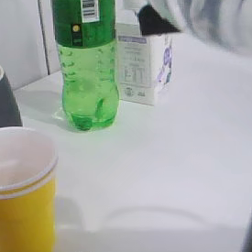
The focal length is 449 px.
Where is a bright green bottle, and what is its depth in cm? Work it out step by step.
Location: (87, 52)
Endpoints: (57, 48), (115, 46)
Size in pixels = sqrt((115 - 57)^2 + (48 - 46)^2) = 58 px
Actual size: about 5.7 cm
Depth = focal length * actual size / size in pixels = 449 * 5.7 / 58 = 44.1 cm
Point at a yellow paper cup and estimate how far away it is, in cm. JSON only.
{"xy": [8, 199], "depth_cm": 27.8}
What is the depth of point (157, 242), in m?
0.341
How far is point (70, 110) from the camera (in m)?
0.474
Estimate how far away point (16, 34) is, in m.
0.541
